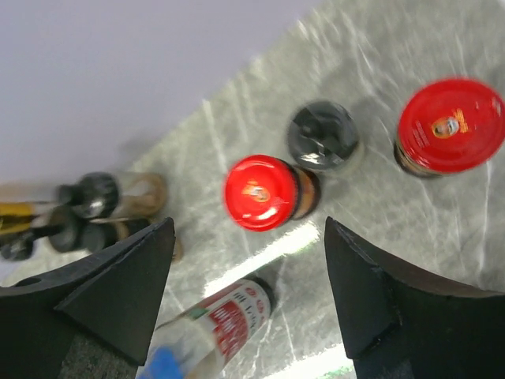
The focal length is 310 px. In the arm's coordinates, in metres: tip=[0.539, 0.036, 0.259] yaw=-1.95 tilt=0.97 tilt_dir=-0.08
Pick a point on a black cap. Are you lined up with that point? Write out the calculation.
Black cap: pixel (99, 236)
Where the gripper would land, going straight down: (337, 209)
Gap right in the picture: about -0.264 m
Gap up in the picture: about -0.033 m
Picture right, in the arm's axes = (cos(yaw), sin(yaw)) = (cos(-1.95), sin(-1.95)) = (-0.370, -0.929)
Picture up, in the arm's axes = (-sin(yaw), cos(yaw)) = (0.929, -0.370)
Move = gap right * picture right + gap up * picture up = -0.264 * (-0.370, -0.929) + (-0.033) * (0.929, -0.370) = (0.067, 0.257) m
Target = tip + move = (0.539, 0.036) + (0.067, 0.257) = (0.606, 0.293) m
Length of the move = sqrt(0.067^2 + 0.257^2) = 0.266 m
Lined up (within 0.02 m)? 0.266 >= 0.02, so no
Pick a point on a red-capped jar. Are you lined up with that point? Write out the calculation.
Red-capped jar: pixel (269, 193)
Where the gripper would land, going straight down: (337, 209)
Gap right in the picture: about -0.032 m
Gap up in the picture: about 0.017 m
Picture right, in the arm's axes = (cos(yaw), sin(yaw)) = (cos(-1.95), sin(-1.95)) = (-0.370, -0.929)
Picture up, in the arm's axes = (-sin(yaw), cos(yaw)) = (0.929, -0.370)
Move = gap right * picture right + gap up * picture up = -0.032 * (-0.370, -0.929) + 0.017 * (0.929, -0.370) = (0.028, 0.023) m
Target = tip + move = (0.539, 0.036) + (0.028, 0.023) = (0.567, 0.059) m
Length of the move = sqrt(0.028^2 + 0.023^2) = 0.036 m
Lined up (within 0.02 m)? 0.036 >= 0.02, so no
